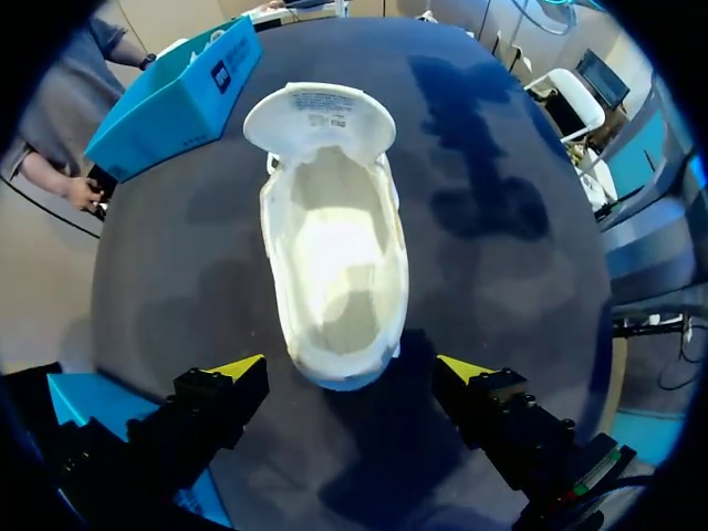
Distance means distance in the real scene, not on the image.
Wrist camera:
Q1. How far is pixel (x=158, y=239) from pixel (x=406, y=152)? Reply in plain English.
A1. A straight line from pixel (x=158, y=239) to pixel (x=406, y=152) would be 36.8 cm long.

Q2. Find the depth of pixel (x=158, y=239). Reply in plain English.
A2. Pixel (x=158, y=239) appears at a camera distance of 25.5 cm.

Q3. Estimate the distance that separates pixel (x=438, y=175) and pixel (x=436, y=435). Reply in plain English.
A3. The straight-line distance between pixel (x=438, y=175) and pixel (x=436, y=435) is 29.7 cm.

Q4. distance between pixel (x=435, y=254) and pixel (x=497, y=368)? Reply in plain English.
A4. As the crow flies, pixel (x=435, y=254) to pixel (x=497, y=368) is 14.5 cm.

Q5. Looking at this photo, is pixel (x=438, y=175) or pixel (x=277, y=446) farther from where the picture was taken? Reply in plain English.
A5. In terms of distance to the camera, between pixel (x=438, y=175) and pixel (x=277, y=446) the larger belongs to pixel (x=438, y=175).

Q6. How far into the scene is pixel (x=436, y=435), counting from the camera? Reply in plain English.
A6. Seen from the camera, pixel (x=436, y=435) lies at a depth of 19.0 cm.

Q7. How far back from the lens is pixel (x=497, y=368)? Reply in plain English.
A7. From the viewpoint of this photo, pixel (x=497, y=368) is 20.2 cm away.

